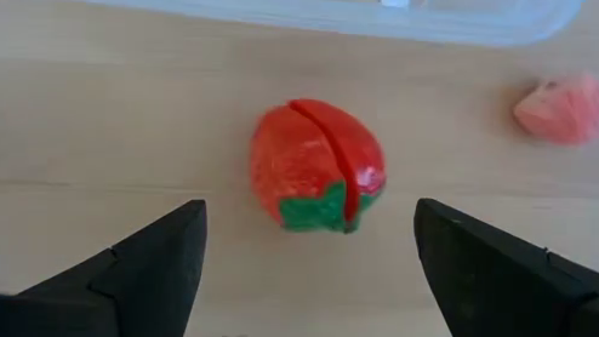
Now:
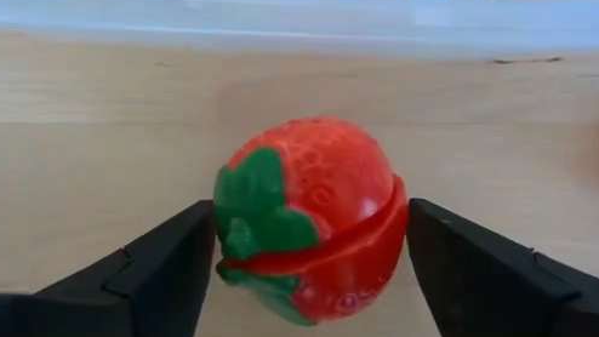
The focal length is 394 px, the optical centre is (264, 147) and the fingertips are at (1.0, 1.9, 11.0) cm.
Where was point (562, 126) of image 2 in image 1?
[473, 89]
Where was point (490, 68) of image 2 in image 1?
[429, 47]
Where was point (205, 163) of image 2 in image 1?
[216, 102]
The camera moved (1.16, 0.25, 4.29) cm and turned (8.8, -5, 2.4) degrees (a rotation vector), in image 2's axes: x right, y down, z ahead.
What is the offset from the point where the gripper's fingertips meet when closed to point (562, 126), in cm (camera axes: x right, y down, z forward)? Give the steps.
Same point in image 1: (473, 89)
Lens distortion: small
With the camera's turn undone = (473, 89) rotated by (-8.8, 5, -2.4) degrees = (515, 139)
Disparity in x = 515 - 562 = -47 px
Pixels from centre = 515 - 264 = 251 px
Depth = (focal length · move right - pixels from centre · move ahead) / disparity = (394 · 1.16 - 251 · 4.29) / (-47) = (457.04 - 1076.79) / (-47) = -619.75 / (-47) = 13.2 cm
Right of the camera = (x - centre x) · depth / focal length = (562 - 264) · 13.2 / 394 = 10.0 cm
Down from the camera = (y - centre y) · depth / focal length = (126 - 147) · 13.2 / 394 = -0.7 cm
Offset = (right, down, depth) - fingertips = (10.0, -0.7, 13.2) - (1.0, 1.9, 11.0) = (9.0, -2.6, 2.2) cm
Would closing now pinch that exact spot? no
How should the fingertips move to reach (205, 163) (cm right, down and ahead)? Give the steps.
Same point in image 1: (216, 102)
Lens distortion: small
With the camera's turn undone = (216, 102) rotated by (-8.8, 5, -2.4) degrees = (250, 164)
Disparity in x = 250 - 205 = 45 px
Pixels from centre = 250 - 264 = -14 px
Depth = (focal length · move right - pixels from centre · move ahead) / disparity = (394 · 1.16 - (-14) · 4.29) / 45 = (457.04 - (-60.06)) / 45 = 517.1 / 45 = 11.5 cm
Right of the camera = (x - centre x) · depth / focal length = (205 - 264) · 11.5 / 394 = -1.7 cm
Down from the camera = (y - centre y) · depth / focal length = (163 - 147) · 11.5 / 394 = 0.5 cm
Offset = (right, down, depth) - fingertips = (-1.7, 0.5, 11.5) - (1.0, 1.9, 11.0) = (-2.7, -1.4, 0.5) cm
Would closing now pinch that exact spot? maybe
